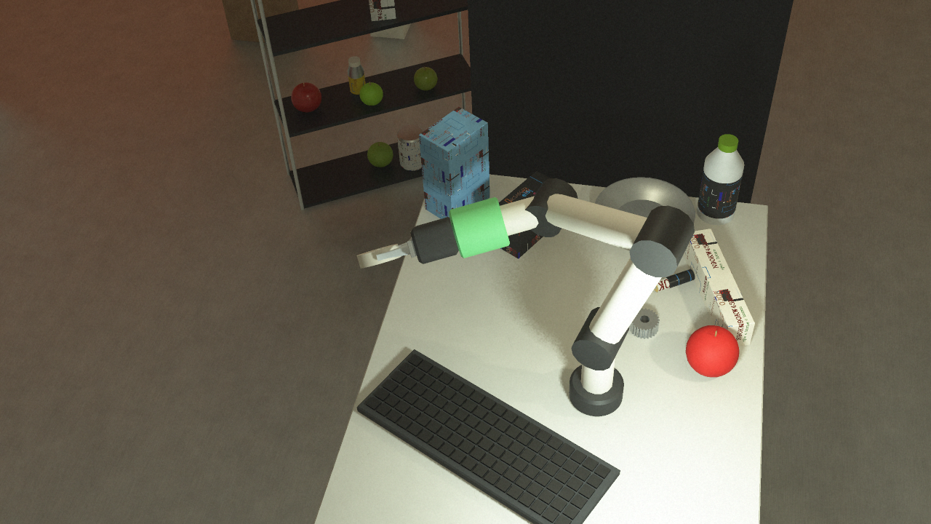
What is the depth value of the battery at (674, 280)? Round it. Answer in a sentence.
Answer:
That's 1.7 meters.
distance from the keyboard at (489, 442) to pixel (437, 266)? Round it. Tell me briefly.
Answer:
0.4 meters or so.
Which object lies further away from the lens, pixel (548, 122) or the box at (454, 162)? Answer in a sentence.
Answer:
I'd go with pixel (548, 122).
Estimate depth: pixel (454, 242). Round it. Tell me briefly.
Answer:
About 1.5 meters.
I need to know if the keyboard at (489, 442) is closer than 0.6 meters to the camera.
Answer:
no
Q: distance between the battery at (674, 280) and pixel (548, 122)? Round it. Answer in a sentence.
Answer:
It's about 0.7 meters.
